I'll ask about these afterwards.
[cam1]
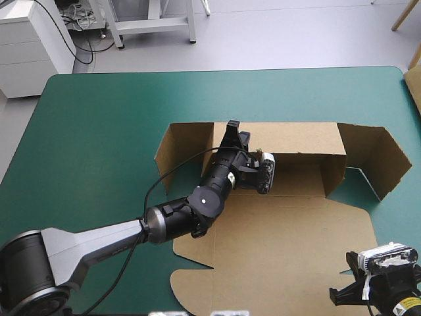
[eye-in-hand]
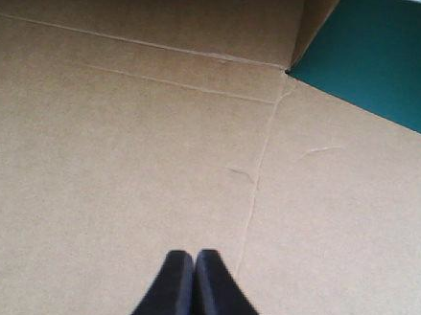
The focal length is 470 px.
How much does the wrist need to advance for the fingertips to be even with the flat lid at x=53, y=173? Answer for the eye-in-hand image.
5.8 inches
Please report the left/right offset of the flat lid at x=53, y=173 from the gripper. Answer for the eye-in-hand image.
3.0 inches to the left
